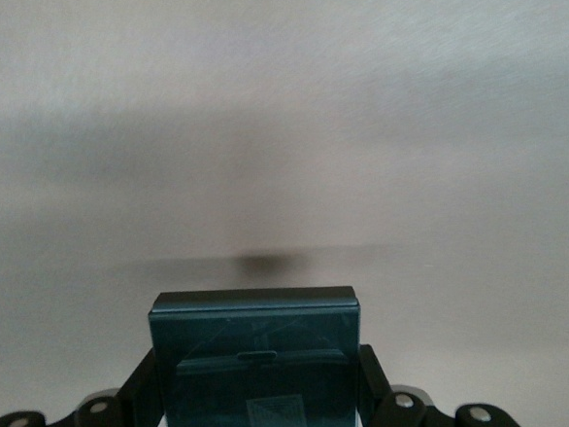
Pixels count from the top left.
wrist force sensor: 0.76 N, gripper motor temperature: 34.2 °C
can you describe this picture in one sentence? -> a dark, glossy boxy thing sits between black arms with round metal fasteners at the bottom, in front of a mostly plain pale grey surface with soft shadows.
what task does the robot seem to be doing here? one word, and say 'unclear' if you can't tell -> unclear
What's the range from the camera to pixel (411,265)? Round it. -> I'd estimate 19 cm.
Note to self: check how much farther pixel (30,225) is from the camera than the spot seen at (255,360). Round it. -> Depth difference is 5 cm.
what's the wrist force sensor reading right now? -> 0.76 N
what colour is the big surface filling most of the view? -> pale grey
Depth to pixel (242,179), please. Round it. -> 18 cm from the camera.
